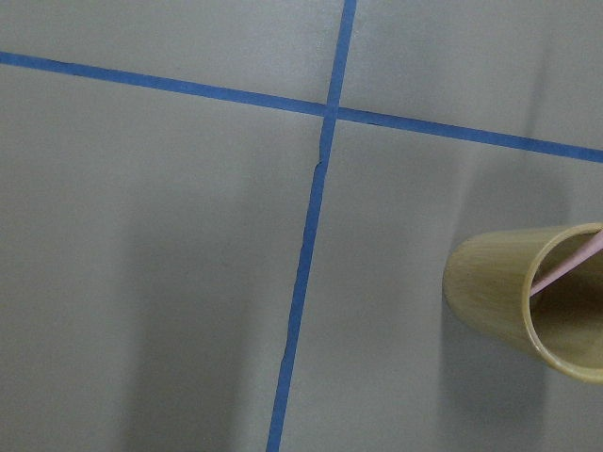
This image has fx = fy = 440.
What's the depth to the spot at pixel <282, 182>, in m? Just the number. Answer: 0.358
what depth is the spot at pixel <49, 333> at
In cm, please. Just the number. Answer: 35.4
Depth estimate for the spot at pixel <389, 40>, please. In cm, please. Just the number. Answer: 36.2
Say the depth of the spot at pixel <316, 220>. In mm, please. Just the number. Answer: 356
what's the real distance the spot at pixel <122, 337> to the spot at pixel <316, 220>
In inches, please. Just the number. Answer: 7.2
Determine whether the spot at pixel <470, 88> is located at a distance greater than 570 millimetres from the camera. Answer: No.
